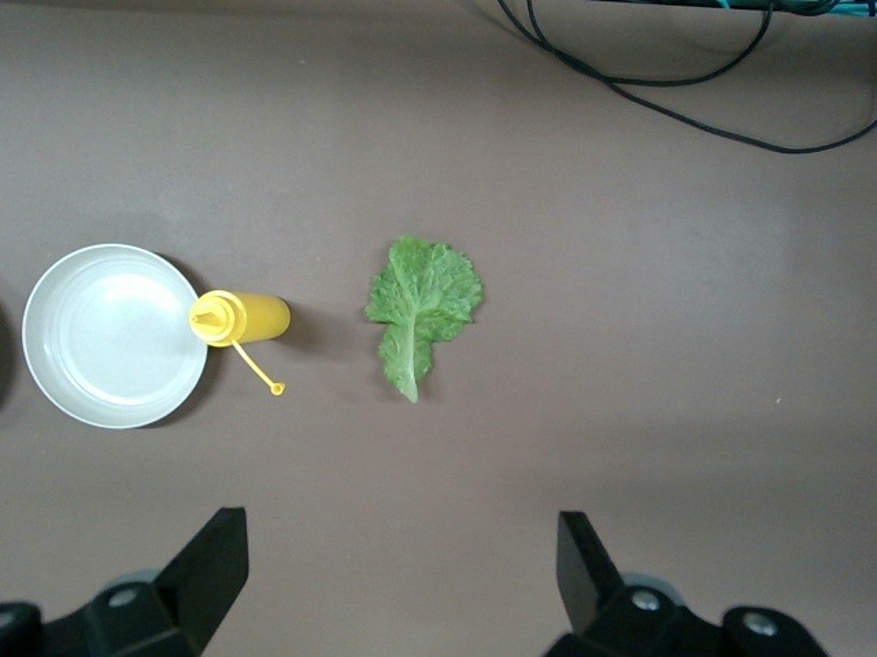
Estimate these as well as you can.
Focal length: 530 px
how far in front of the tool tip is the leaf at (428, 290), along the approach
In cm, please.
Approx. 41.3cm
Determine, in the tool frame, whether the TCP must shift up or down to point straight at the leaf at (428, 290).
Up
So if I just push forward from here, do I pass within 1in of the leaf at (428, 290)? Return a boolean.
False
